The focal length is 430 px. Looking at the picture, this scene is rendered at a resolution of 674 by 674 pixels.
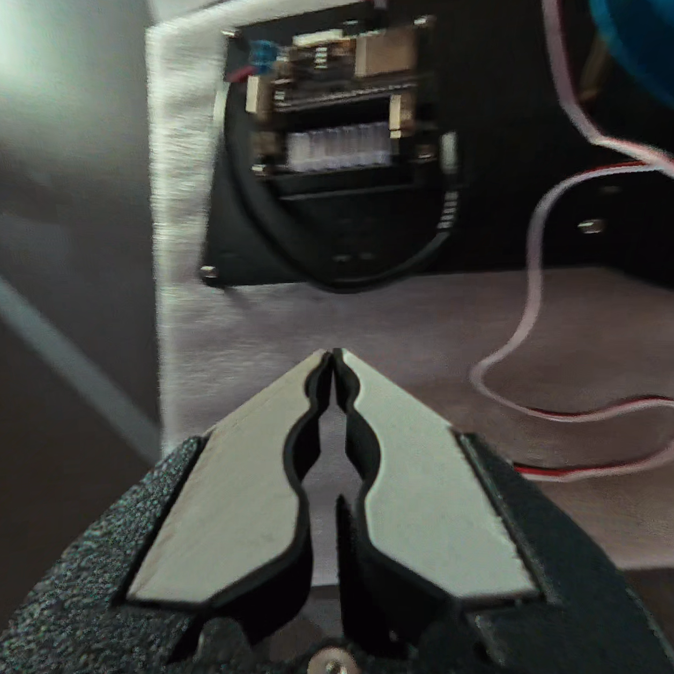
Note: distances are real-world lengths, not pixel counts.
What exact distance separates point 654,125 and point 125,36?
264 millimetres

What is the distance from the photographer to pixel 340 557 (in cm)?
15.0

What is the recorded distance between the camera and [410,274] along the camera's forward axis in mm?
168

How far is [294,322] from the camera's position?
183 mm

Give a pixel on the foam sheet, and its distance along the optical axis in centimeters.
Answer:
[380, 328], 17.3 centimeters

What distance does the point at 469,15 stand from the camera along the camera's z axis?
0.200 metres

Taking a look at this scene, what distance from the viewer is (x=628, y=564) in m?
0.130

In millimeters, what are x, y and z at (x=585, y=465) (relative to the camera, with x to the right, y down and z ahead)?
(85, 45, 141)

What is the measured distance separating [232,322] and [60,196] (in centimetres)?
13.1

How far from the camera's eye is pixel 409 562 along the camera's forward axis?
0.209 feet

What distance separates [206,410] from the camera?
0.181 metres

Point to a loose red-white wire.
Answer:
[605, 415]

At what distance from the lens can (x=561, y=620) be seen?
0.055m

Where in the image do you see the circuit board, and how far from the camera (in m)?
(336, 116), 0.173 m

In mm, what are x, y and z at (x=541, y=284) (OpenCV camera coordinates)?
(76, -17, 164)
